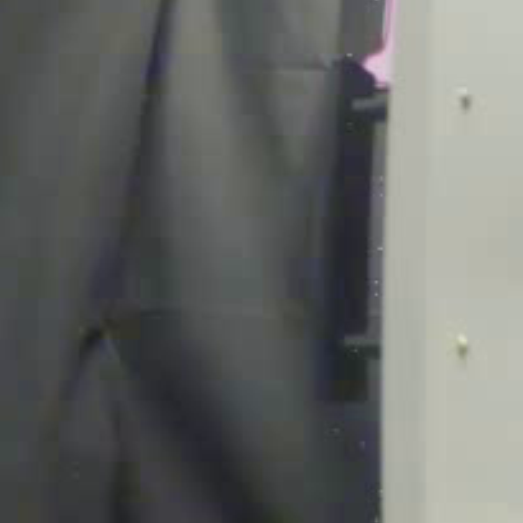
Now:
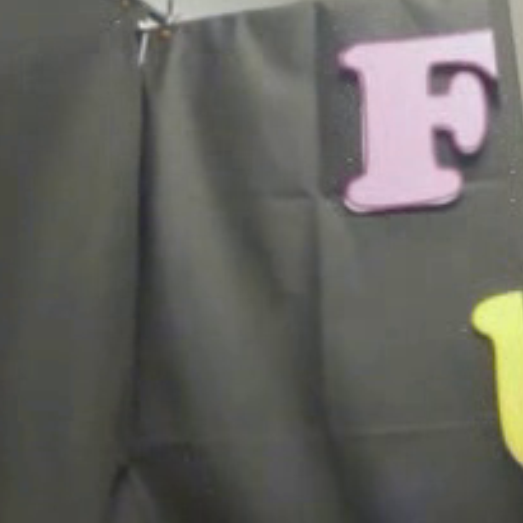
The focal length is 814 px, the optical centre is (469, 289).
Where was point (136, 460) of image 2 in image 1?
[110, 324]
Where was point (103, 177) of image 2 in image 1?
[117, 40]
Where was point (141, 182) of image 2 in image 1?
[157, 50]
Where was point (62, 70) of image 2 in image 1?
out of view
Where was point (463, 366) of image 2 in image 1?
hidden
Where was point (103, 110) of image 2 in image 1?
out of view
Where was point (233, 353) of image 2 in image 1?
[224, 224]
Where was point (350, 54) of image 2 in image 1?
out of view
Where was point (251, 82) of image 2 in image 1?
out of view
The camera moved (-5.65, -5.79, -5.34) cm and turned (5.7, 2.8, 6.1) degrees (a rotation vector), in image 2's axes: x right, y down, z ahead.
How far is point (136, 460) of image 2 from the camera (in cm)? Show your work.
Match in image 1: (110, 324)
Lens distortion: too large to triangulate
Depth ≈ 108.4 cm
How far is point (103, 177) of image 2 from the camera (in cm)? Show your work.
Match in image 1: (117, 40)
Lens distortion: too large to triangulate
Depth ≈ 116.4 cm
